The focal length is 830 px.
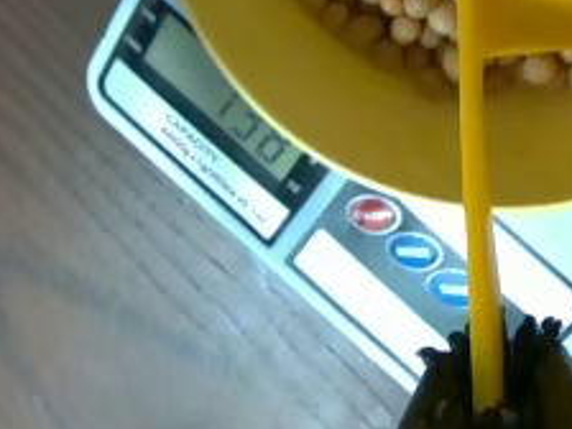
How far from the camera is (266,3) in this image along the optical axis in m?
0.160

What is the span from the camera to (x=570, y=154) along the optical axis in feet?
0.473

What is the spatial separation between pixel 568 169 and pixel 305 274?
0.109 meters

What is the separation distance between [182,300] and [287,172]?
0.071 meters

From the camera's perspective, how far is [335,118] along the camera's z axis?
0.153 m

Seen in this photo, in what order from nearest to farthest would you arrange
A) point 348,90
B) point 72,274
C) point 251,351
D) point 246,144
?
point 348,90, point 246,144, point 251,351, point 72,274

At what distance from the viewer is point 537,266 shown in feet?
0.656

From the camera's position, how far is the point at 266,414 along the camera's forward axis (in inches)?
11.00

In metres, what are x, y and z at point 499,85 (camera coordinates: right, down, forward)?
(0.043, -0.026, 0.164)

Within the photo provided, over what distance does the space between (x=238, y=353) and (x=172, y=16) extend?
4.30 inches

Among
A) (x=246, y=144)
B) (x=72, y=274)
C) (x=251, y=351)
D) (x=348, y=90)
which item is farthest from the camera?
(x=72, y=274)

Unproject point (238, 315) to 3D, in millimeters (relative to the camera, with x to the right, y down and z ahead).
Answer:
(-13, 31, 272)

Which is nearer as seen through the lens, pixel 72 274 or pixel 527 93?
pixel 527 93

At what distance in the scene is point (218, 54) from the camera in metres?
0.149

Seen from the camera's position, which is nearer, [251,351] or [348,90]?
[348,90]

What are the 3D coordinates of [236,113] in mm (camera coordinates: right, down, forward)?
(-13, -27, 229)

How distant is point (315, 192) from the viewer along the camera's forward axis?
0.225 meters

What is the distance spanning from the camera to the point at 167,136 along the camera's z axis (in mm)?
242

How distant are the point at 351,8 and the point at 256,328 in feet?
0.429

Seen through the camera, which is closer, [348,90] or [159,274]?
[348,90]

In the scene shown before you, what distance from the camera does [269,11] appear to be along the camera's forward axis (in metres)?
0.160
